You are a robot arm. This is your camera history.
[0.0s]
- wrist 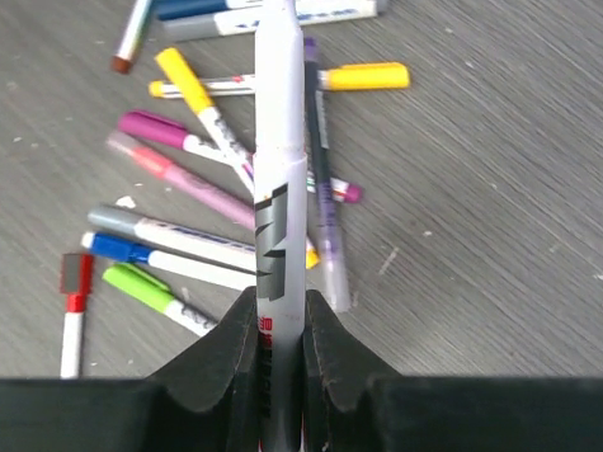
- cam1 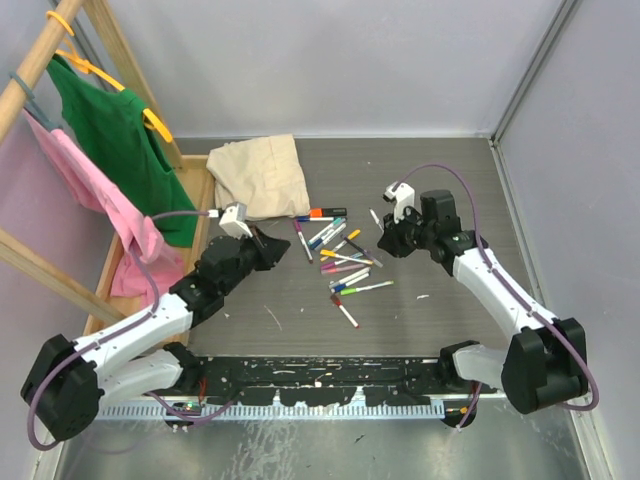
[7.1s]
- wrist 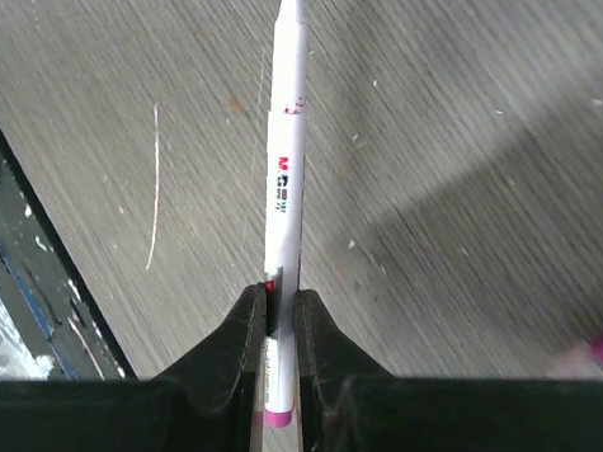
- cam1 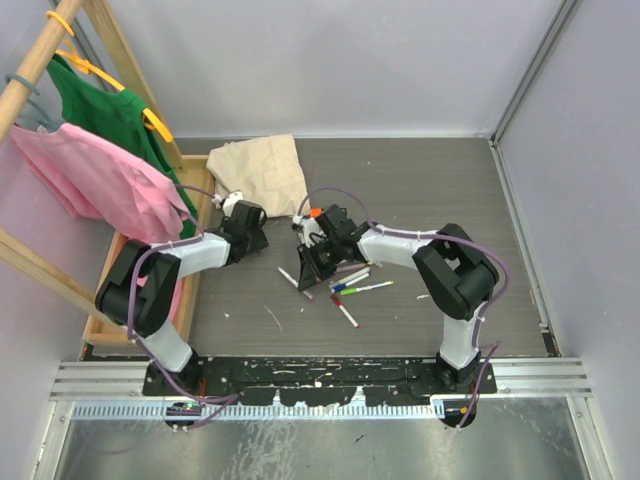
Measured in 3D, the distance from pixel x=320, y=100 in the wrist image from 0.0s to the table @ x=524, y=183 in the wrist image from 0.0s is 0.113 meters.
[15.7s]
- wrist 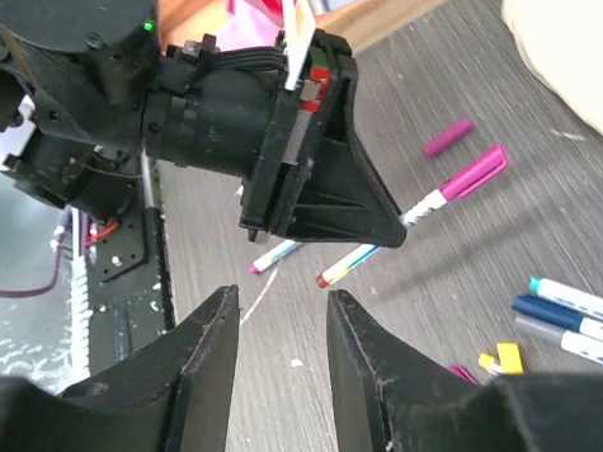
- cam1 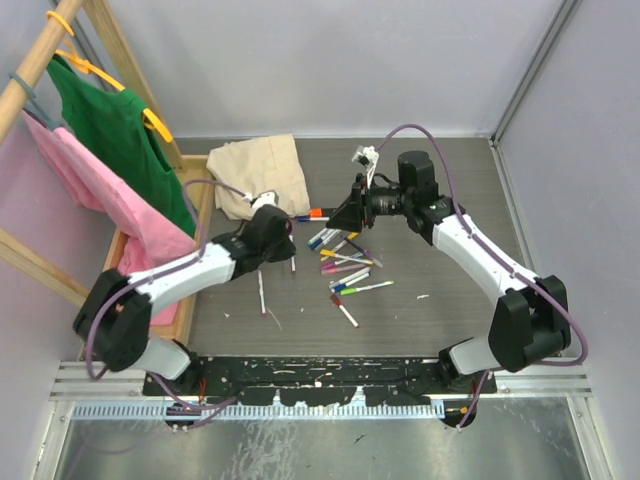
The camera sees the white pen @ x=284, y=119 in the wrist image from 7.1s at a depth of 0.126 meters.
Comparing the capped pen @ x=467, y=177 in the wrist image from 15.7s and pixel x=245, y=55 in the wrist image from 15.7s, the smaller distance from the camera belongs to pixel x=245, y=55 in the wrist image from 15.7s.
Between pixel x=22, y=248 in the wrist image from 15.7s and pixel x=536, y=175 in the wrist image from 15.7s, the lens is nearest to pixel x=536, y=175 in the wrist image from 15.7s.
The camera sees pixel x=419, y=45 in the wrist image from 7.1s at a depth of 0.134 meters.
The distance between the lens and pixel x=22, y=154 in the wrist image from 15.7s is 0.454 meters.
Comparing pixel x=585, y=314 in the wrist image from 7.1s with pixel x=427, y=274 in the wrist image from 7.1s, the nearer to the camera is pixel x=585, y=314 in the wrist image from 7.1s.
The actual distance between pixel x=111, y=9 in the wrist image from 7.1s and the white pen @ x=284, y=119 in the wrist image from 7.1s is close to 0.125 meters.
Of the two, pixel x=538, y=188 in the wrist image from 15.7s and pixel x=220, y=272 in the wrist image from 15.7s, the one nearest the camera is pixel x=538, y=188 in the wrist image from 15.7s.
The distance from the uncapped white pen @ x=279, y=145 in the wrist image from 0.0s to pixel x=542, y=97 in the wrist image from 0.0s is 0.211 meters.
